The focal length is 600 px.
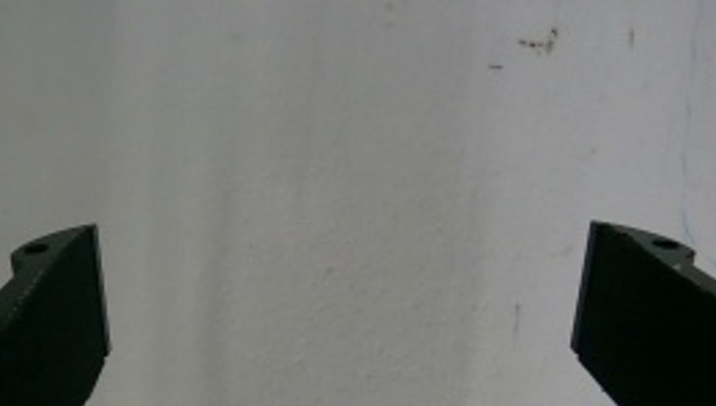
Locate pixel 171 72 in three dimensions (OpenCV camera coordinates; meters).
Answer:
(-0.057, -0.040, 0.177)

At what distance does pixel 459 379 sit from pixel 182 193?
0.12 metres

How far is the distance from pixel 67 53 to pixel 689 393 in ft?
0.56

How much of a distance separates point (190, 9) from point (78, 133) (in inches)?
1.99

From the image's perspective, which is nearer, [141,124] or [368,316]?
[141,124]

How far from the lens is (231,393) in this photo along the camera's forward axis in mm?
192

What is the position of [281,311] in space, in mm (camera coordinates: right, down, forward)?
(-26, 36, 194)

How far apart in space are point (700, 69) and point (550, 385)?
12.4 centimetres

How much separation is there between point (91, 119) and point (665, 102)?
195 millimetres

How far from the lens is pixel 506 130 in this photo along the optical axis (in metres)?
0.21

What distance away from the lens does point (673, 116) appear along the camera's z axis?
22.7 cm

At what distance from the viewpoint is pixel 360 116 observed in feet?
0.64

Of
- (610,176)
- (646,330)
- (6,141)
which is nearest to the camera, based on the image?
(646,330)

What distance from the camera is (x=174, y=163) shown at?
18.0 cm

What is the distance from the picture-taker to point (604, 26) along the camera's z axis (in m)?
0.22

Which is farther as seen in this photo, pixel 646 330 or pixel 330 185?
pixel 330 185

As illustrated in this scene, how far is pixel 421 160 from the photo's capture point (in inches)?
7.95

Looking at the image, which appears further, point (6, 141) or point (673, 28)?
point (673, 28)

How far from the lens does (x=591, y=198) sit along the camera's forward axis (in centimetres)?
22.1

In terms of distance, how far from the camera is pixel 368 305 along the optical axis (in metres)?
0.20

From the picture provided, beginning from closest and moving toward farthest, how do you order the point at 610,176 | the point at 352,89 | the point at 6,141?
the point at 6,141
the point at 352,89
the point at 610,176

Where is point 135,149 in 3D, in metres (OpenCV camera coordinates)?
(-0.068, -0.016, 0.176)

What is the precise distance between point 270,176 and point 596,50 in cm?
12.0
